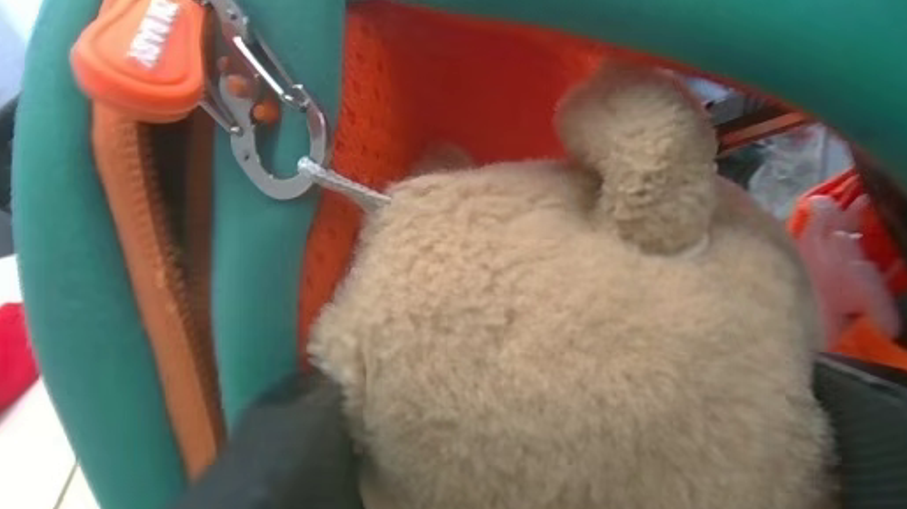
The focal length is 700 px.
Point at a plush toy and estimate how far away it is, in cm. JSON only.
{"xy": [583, 404], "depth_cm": 7.7}
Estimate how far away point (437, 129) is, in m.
0.106
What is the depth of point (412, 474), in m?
0.082
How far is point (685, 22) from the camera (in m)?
0.079
